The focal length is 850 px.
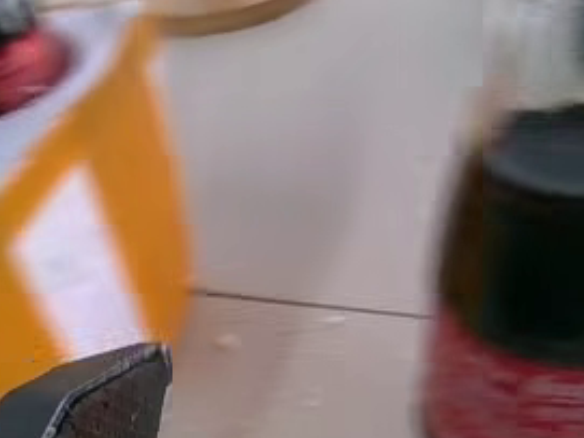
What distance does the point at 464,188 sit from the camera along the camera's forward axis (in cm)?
14.0

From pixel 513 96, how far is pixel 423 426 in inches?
2.77

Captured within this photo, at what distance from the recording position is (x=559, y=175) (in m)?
0.127

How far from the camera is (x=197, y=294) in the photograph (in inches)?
13.02

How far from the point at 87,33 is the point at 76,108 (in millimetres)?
44

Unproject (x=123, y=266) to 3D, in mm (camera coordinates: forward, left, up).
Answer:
(263, 51, -15)

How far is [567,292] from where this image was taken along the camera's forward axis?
5.10 inches

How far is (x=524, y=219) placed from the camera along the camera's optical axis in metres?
0.130

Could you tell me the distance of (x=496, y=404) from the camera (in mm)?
143

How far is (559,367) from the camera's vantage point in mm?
134

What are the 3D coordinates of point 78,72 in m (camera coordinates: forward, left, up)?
(0.252, 0.060, 0.041)

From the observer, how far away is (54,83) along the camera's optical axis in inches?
9.90

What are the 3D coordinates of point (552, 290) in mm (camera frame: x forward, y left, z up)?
(130, -41, -11)

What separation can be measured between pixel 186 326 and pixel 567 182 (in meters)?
0.213

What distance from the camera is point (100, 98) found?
0.249 meters
